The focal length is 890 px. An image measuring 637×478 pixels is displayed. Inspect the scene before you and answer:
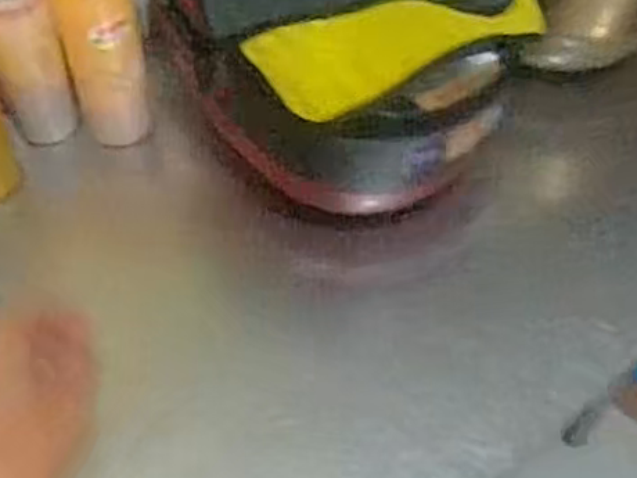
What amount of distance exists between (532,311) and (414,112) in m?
0.861

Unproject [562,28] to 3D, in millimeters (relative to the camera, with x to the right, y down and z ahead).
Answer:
(253, -219, 917)

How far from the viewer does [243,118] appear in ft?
2.745

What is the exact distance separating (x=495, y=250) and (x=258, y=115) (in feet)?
2.476

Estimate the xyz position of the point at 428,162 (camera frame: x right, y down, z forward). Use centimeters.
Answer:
(9.1, -6.4, 73.7)

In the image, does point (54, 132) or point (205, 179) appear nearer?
point (54, 132)

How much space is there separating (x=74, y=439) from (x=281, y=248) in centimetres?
55.3

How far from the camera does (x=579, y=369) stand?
1460 mm

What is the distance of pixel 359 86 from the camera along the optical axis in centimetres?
66.6

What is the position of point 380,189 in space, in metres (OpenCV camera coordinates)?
(0.060, -0.049, 0.861)

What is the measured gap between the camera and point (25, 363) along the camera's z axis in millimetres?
470

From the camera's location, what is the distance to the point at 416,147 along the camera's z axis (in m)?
0.732

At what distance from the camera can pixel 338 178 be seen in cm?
85.8

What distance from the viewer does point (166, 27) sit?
0.867 m

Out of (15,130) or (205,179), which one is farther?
(205,179)

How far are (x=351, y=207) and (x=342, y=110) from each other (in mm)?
214

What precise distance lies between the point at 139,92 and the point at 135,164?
101mm

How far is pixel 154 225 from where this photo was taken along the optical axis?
0.967 meters

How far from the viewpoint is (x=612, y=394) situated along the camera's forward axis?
1.458 meters

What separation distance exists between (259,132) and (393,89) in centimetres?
20.3

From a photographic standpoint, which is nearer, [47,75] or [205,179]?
[47,75]
